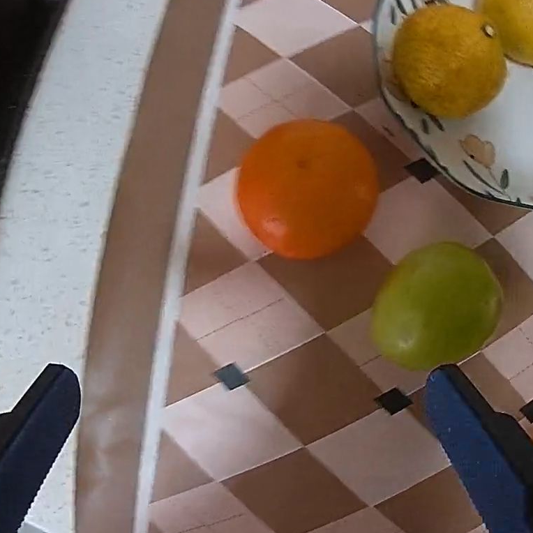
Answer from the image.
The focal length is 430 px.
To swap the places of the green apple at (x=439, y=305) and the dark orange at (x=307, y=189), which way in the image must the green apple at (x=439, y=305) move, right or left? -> left
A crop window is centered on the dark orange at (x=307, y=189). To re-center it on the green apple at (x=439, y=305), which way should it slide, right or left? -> right
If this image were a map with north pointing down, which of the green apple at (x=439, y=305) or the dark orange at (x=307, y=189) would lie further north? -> the green apple
